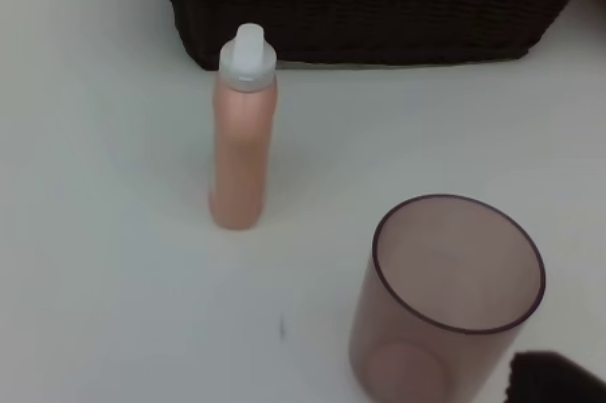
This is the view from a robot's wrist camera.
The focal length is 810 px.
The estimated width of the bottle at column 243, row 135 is 29 mm.
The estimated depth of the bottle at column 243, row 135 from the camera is 413 mm.
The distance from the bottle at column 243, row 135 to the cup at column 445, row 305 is 130 mm.
